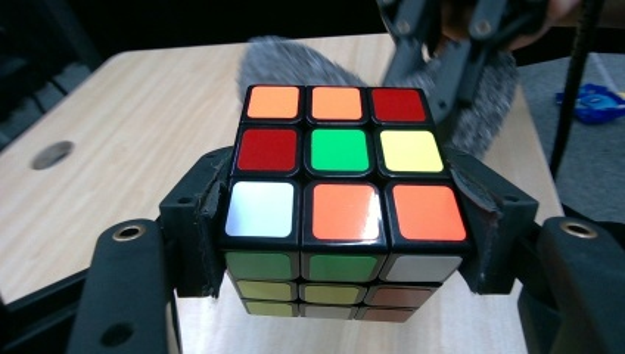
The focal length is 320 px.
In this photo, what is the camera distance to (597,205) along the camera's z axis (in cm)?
97.4

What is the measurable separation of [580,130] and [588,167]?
193mm

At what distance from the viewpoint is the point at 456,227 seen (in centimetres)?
7.9

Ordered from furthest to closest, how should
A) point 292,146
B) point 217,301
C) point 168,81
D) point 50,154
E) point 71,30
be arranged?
point 71,30
point 168,81
point 50,154
point 217,301
point 292,146

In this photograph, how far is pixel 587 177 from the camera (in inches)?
41.06

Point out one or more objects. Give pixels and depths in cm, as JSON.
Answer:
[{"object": "puzzle cube", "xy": [339, 189], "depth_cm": 8.6}]

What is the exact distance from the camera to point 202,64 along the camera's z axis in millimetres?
475

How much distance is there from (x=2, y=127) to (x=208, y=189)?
2297 millimetres

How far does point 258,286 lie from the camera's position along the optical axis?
9.4 centimetres

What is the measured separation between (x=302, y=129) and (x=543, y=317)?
7.4cm

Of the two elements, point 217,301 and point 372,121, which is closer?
point 372,121

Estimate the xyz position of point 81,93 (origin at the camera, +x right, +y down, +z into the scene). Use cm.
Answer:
(-35.1, -12.7, 48.2)

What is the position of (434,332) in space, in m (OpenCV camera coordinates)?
(0.072, 0.092, 0.187)

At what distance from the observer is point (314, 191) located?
8.5 centimetres

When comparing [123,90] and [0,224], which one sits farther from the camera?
[123,90]

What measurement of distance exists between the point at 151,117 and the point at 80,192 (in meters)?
0.122

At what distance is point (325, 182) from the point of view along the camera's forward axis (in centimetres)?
8.7

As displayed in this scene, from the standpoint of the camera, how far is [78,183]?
339 mm
